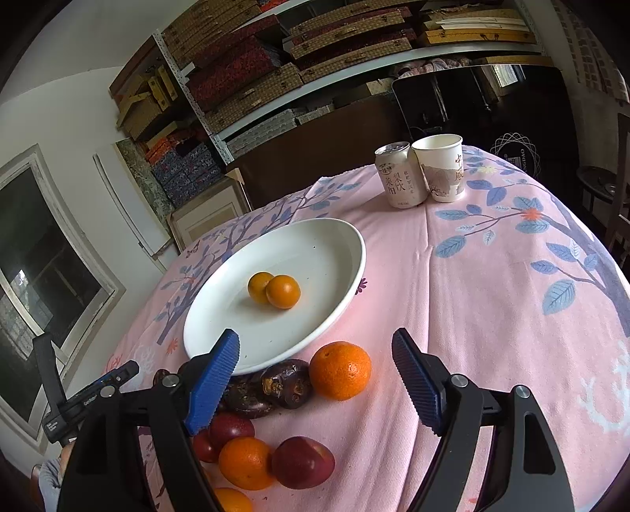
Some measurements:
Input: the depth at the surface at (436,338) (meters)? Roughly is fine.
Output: 0.17 meters
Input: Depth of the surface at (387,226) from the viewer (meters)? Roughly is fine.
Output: 0.32 meters
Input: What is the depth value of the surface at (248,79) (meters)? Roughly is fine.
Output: 0.81 meters
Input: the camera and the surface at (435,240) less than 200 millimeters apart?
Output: No
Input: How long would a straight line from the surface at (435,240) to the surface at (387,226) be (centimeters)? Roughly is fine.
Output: 8 centimeters
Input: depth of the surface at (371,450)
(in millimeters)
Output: 127 millimeters
